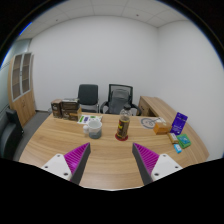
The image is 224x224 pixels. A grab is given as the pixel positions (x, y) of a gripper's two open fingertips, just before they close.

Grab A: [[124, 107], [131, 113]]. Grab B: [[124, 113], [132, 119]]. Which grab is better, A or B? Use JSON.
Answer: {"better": "A", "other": "finger_hits_object"}

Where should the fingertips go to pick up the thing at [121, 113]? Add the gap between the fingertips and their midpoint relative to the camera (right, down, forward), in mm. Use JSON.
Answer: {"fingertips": [[119, 109], [131, 109]], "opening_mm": 69, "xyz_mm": [74, -11, 486]}

